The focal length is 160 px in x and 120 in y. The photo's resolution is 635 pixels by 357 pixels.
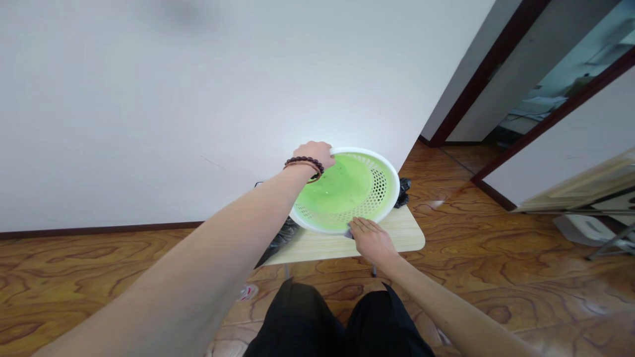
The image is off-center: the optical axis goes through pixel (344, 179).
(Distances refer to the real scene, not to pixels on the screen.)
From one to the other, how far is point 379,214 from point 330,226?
13.8cm

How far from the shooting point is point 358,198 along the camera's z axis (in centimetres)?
55.9

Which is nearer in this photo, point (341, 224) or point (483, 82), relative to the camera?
point (341, 224)

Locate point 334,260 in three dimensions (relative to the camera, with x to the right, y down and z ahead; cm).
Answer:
(-5.1, 57.0, 83.1)

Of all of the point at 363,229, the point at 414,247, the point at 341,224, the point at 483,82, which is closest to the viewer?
the point at 363,229

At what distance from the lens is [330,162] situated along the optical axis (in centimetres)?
30.6

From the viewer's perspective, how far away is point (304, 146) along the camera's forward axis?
295mm

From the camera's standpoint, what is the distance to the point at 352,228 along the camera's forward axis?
14.91 inches

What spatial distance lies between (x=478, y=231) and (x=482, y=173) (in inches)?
28.05

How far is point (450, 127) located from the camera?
1844 mm

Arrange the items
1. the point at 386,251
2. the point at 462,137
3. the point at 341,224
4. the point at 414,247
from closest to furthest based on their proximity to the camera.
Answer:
1. the point at 386,251
2. the point at 341,224
3. the point at 414,247
4. the point at 462,137

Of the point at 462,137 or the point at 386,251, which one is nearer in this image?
the point at 386,251

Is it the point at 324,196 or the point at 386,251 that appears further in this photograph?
the point at 324,196

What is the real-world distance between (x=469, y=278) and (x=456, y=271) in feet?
0.21

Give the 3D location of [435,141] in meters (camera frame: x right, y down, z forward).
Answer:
(1.192, -0.655, 2.048)

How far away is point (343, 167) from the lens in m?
0.64

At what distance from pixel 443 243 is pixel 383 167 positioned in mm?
962

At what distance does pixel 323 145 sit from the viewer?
29.5 centimetres

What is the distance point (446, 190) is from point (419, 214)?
19.95 inches

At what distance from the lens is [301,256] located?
43.2cm

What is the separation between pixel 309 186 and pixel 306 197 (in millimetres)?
61

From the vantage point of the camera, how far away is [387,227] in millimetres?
537

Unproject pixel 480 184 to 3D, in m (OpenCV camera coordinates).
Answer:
(1.273, 0.061, 1.458)
